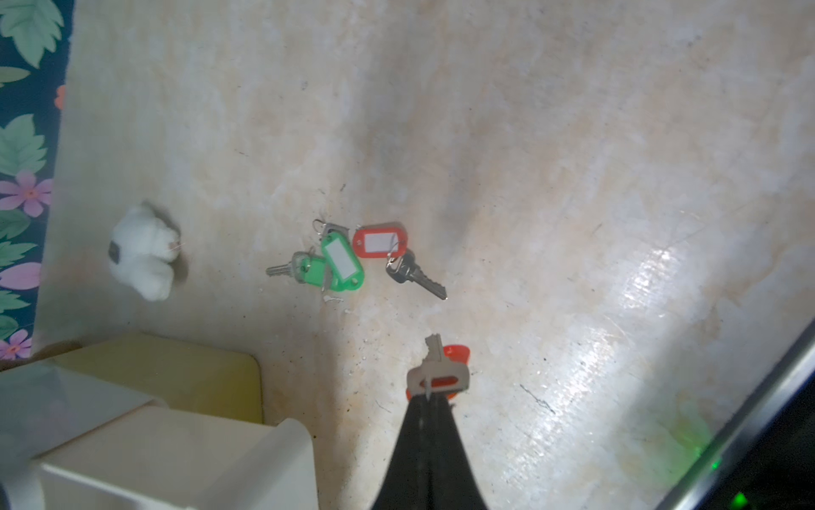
Input: Of the beige marbled worktop and the white plush toy, which has the smaller depth?
A) the beige marbled worktop
B) the white plush toy
Output: A
